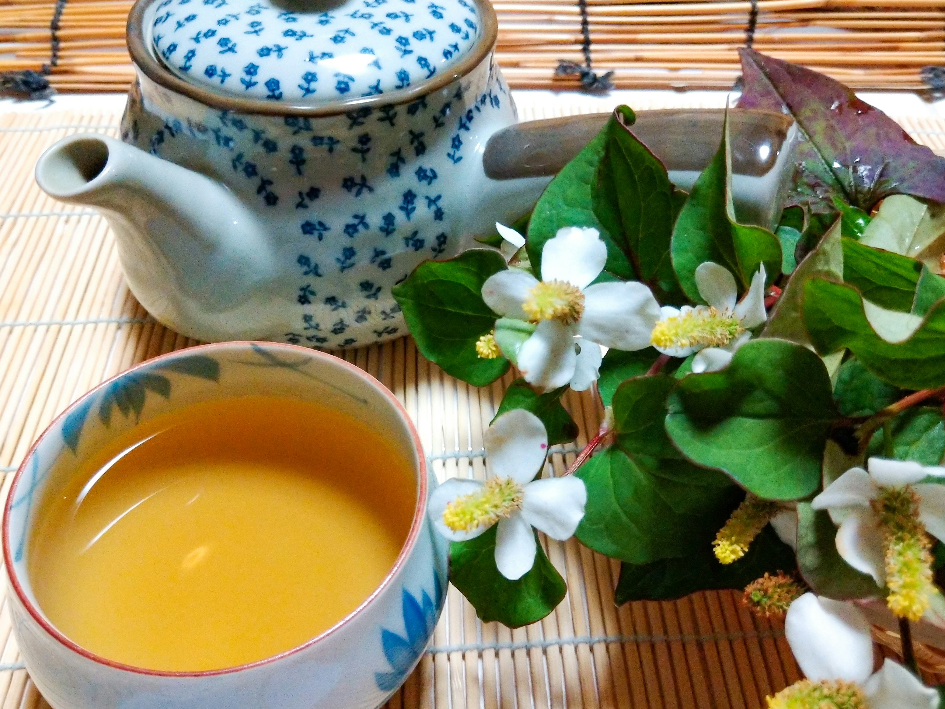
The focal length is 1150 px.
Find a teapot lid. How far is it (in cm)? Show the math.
Position in the image: (311, 23)
Edge pixels: (129, 26), (493, 19)
Size in the image = √((493 - 129)² + (26 - 19)²) = 364 px
Actual size ≈ 9.0 cm
Distance = focal length × actual size / size in the image = 1150 × 9.0 / 364 = 28.4 cm
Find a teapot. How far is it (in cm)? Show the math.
Position in the image: (333, 143)
Edge pixels: (36, 167), (789, 120)
Size in the image = √((789 - 36)² + (167 - 120)²) = 754 px
Actual size ≈ 18.6 cm
Distance = focal length × actual size / size in the image = 1150 × 18.6 / 754 = 28.4 cm
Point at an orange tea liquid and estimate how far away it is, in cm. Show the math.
Position in the image: (221, 533)
Edge pixels: (32, 586), (414, 477)
Size in the image = √((414 - 32)² + (586 - 477)²) = 397 px
Actual size ≈ 8.9 cm
Distance = focal length × actual size / size in the image = 1150 × 8.9 / 397 = 25.8 cm
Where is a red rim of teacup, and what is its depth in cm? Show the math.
Position in the image: (273, 658)
Edge pixels: (6, 577), (423, 451)
Size in the image = √((423 - 6)² + (577 - 451)²) = 436 px
Actual size ≈ 8.2 cm
Distance = focal length × actual size / size in the image = 1150 × 8.2 / 436 = 21.6 cm
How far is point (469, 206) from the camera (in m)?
0.298
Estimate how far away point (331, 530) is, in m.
0.259
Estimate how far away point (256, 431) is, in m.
0.275
